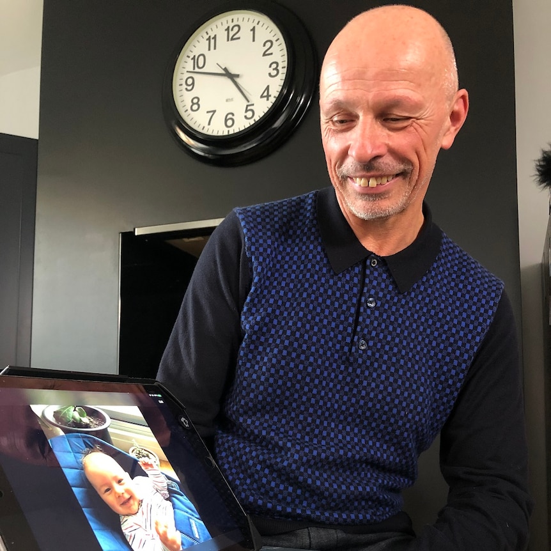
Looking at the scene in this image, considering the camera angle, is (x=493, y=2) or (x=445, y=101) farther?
(x=493, y=2)

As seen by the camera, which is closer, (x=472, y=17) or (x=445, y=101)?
(x=445, y=101)

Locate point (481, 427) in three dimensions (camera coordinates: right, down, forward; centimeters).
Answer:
(31, 23, 91)

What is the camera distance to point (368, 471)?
0.85 meters

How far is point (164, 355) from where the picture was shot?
0.88 meters

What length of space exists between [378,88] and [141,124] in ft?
4.29

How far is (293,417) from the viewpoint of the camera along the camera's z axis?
0.84 metres

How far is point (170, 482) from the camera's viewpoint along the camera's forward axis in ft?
1.77

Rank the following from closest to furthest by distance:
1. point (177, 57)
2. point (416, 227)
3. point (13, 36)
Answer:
point (416, 227), point (177, 57), point (13, 36)

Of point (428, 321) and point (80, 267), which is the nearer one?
point (428, 321)

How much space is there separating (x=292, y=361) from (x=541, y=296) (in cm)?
101

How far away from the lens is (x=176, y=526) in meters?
0.50

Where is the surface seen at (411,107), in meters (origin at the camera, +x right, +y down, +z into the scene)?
(0.18, -0.23, 0.80)

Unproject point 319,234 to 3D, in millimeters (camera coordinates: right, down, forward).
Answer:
(69, -63, 925)

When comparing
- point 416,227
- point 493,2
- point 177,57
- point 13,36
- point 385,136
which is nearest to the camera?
point 385,136

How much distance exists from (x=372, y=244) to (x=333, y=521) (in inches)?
16.1

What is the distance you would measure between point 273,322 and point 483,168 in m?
0.87

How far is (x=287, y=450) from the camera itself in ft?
2.68

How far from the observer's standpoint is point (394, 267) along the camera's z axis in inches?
35.5

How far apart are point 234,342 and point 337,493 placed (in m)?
0.25

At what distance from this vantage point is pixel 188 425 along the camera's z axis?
616 millimetres

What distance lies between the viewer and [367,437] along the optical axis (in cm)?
86

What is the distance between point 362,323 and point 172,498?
16.8 inches
